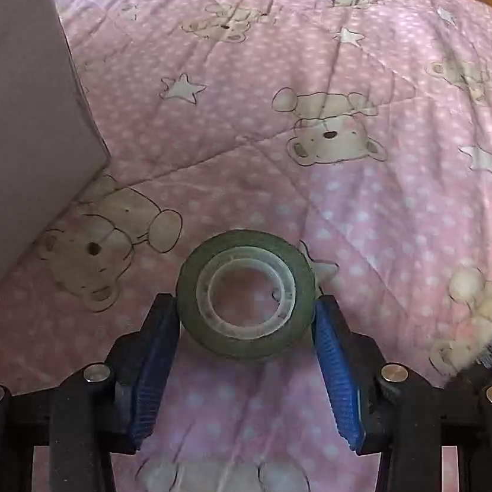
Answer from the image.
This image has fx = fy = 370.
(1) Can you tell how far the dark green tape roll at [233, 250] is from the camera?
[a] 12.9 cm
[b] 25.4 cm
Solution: a
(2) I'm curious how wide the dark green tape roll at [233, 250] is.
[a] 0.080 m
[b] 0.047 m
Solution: b
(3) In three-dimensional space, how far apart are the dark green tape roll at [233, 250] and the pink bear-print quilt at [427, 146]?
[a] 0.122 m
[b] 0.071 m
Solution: a
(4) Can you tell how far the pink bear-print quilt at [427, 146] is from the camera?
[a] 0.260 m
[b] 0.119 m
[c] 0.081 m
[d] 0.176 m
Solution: d
